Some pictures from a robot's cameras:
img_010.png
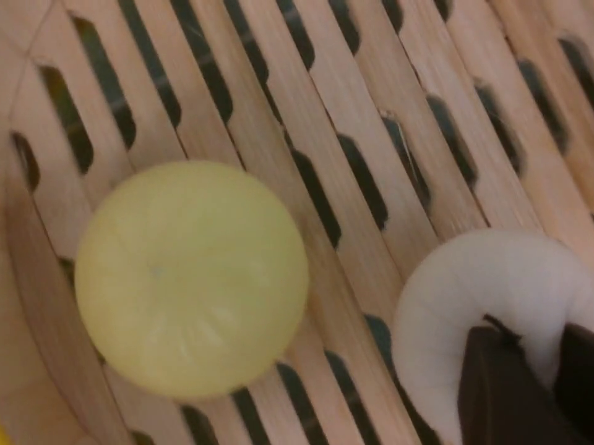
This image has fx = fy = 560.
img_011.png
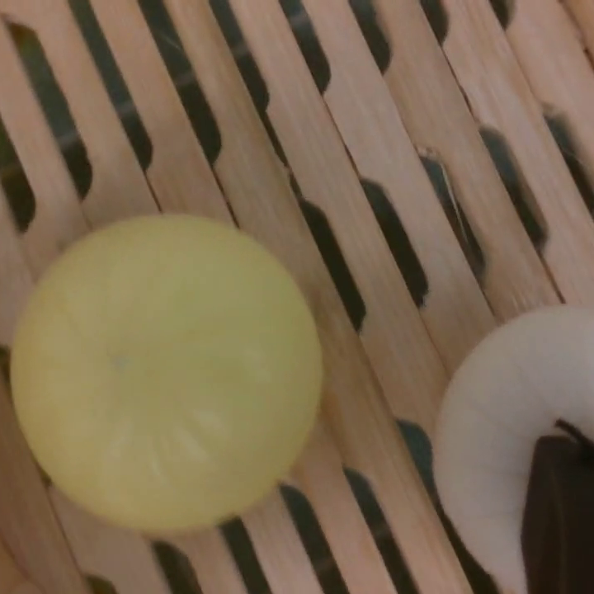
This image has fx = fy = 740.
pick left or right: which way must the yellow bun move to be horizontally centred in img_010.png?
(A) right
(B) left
A

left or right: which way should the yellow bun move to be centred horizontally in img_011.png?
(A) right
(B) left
A

